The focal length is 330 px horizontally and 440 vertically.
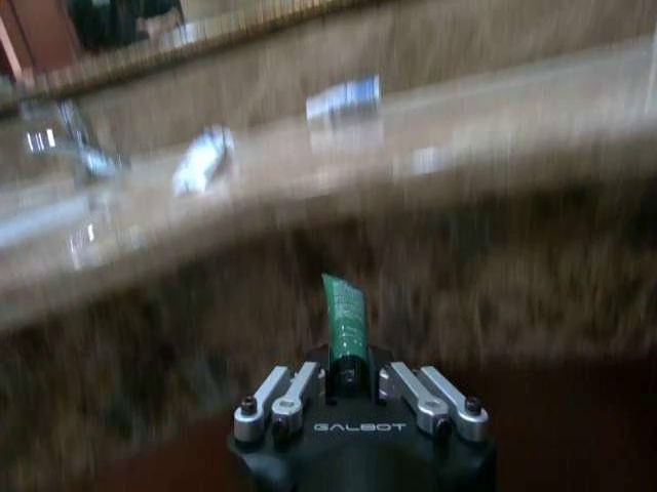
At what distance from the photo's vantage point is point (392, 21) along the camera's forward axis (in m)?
0.56

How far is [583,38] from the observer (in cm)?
53.2

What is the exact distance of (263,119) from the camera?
63.5cm
